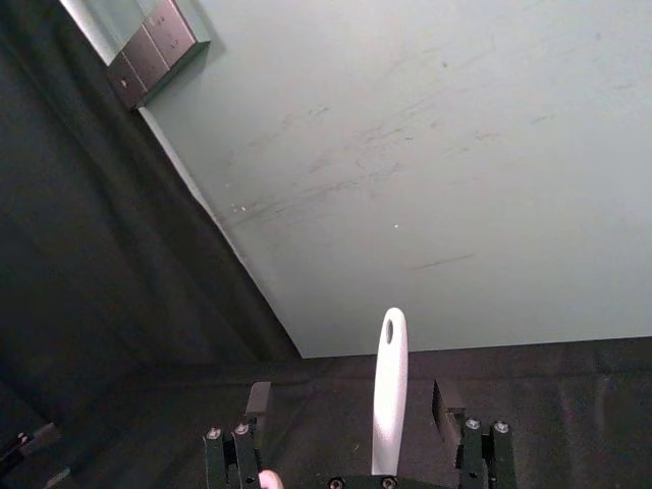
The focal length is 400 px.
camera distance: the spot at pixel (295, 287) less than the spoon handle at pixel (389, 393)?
No.
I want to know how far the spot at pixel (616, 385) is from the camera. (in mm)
291
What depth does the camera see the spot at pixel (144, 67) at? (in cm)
74.9
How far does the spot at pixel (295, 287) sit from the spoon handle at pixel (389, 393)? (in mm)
765
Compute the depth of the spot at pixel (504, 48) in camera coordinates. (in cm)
50.9
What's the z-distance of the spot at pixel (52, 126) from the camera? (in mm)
776
